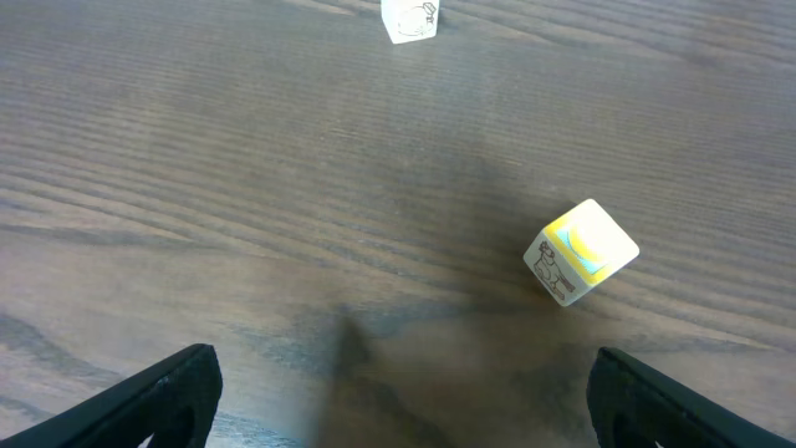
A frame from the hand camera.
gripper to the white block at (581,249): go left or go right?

Right

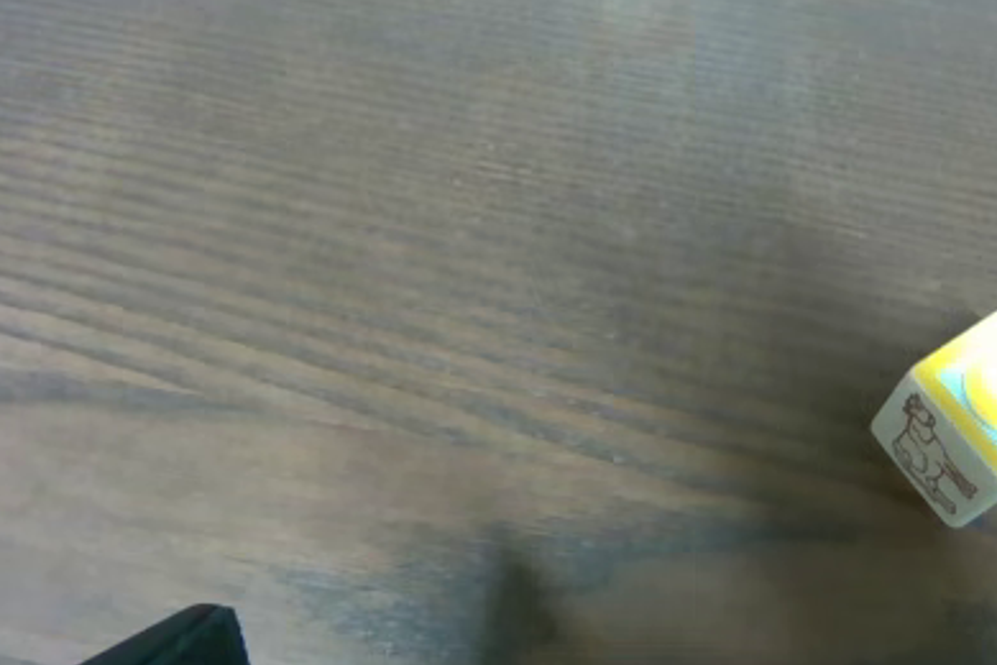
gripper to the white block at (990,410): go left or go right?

Right

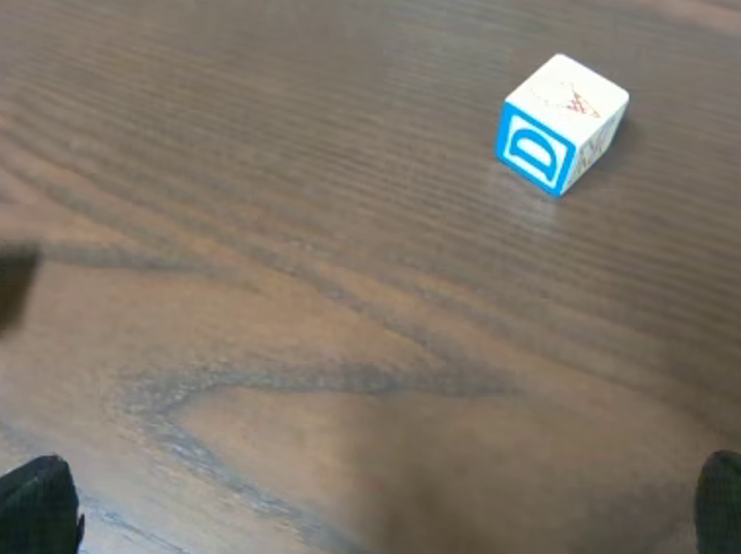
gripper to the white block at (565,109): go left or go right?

Right

